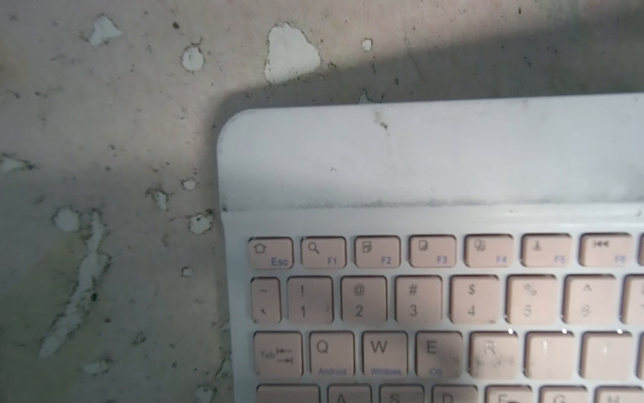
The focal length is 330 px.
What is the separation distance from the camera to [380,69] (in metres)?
0.127

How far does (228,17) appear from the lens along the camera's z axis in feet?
0.363

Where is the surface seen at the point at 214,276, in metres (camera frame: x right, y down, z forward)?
(-0.034, 0.023, 0.113)

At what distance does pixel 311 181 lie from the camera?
0.098m

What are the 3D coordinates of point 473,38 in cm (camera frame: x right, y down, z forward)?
(6.6, -6.6, 13.9)

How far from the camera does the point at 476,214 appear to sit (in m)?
0.095

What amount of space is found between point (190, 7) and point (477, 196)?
10.2 cm

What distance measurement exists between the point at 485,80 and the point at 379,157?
0.080m

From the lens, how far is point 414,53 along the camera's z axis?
13.1 cm

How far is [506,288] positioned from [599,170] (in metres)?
0.042

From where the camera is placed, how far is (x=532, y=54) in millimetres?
150

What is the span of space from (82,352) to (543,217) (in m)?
0.139

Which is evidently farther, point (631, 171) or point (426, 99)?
point (426, 99)

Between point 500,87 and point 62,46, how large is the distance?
157 mm

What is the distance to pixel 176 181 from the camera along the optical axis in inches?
4.28

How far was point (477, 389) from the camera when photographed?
0.311 feet

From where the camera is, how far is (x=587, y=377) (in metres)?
0.091

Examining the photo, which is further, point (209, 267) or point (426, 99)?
point (426, 99)

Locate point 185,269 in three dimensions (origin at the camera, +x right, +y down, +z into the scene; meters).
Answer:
(-0.042, 0.020, 0.110)

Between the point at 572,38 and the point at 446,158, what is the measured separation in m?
0.126
